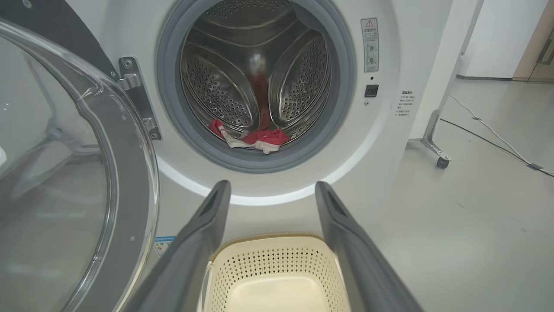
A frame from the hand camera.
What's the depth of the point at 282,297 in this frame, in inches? Roughly 19.7 in.
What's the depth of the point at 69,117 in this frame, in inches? Roughly 7.7 in.
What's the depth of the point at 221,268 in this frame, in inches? Roughly 18.3 in.
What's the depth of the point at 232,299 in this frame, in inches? Roughly 19.4 in.
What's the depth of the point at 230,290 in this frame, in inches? Roughly 19.6 in.
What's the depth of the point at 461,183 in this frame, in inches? Roughly 35.2 in.
